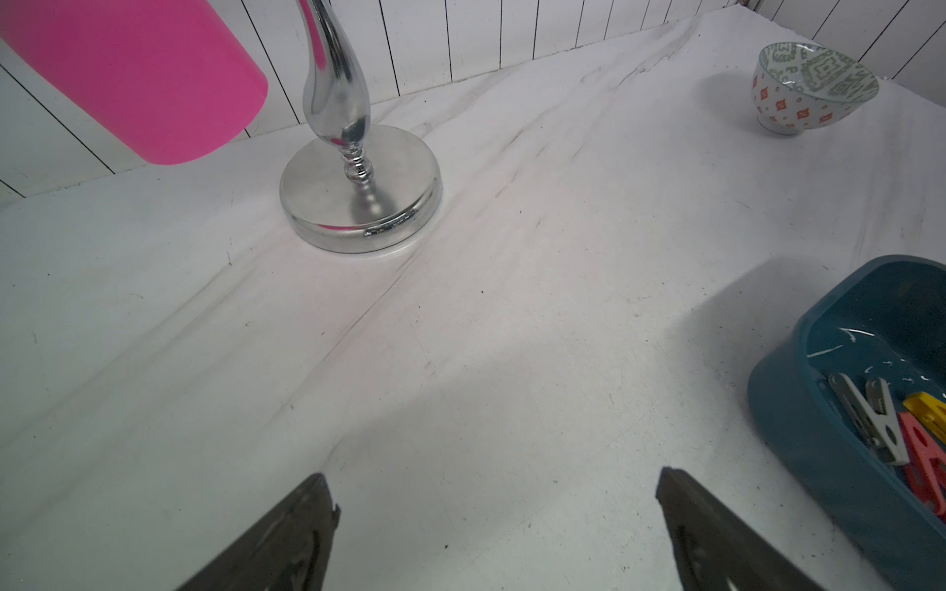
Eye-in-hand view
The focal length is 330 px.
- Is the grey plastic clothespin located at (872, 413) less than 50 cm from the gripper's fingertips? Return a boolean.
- true
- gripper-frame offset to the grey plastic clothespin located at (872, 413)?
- right: 26.3 cm, down: 8.0 cm, forward: 10.3 cm
